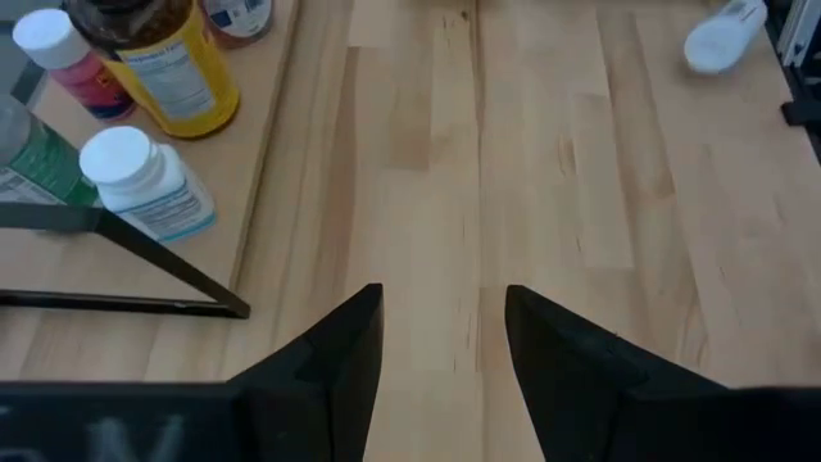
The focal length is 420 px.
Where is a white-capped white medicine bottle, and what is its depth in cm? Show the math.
Pixel: (155, 194)
Endpoints: (102, 131), (185, 235)
Size in the image = √((185 − 102)² + (235 − 131)²) = 133 px
Actual size ≈ 8.5 cm
Depth = focal length × actual size / size in the image = 420 × 8.5 / 133 = 26.8 cm
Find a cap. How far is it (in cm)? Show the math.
Pixel: (116, 154)
Endpoints: (79, 160), (152, 152)
Size in the image = √((152 − 79)² + (160 − 152)²) = 73 px
Actual size ≈ 4.0 cm
Depth = focal length × actual size / size in the image = 420 × 4.0 / 73 = 23.0 cm
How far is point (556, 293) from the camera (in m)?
0.344
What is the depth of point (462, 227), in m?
0.365
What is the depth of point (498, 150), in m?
0.397
